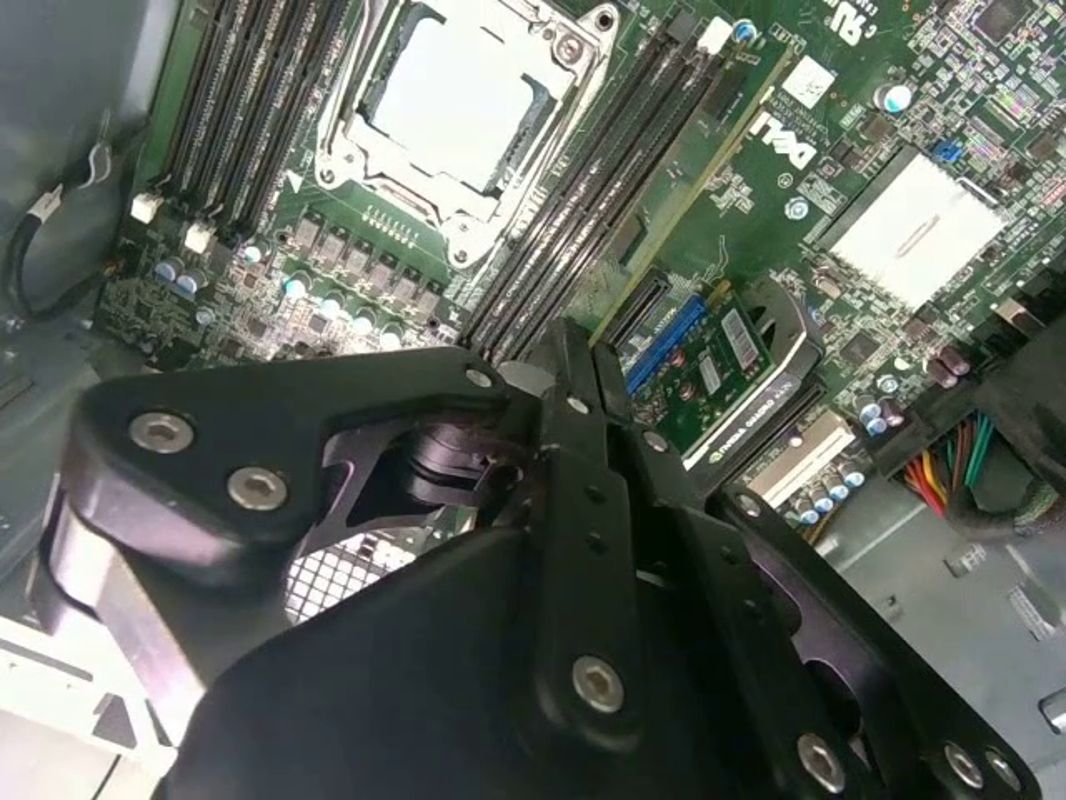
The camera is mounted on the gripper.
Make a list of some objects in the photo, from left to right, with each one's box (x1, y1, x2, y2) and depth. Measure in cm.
- green motherboard: [95, 0, 1066, 485]; 23.9 cm
- green expansion card: [633, 285, 771, 455]; 21.8 cm
- multicolored wire bundle: [904, 413, 994, 517]; 25.8 cm

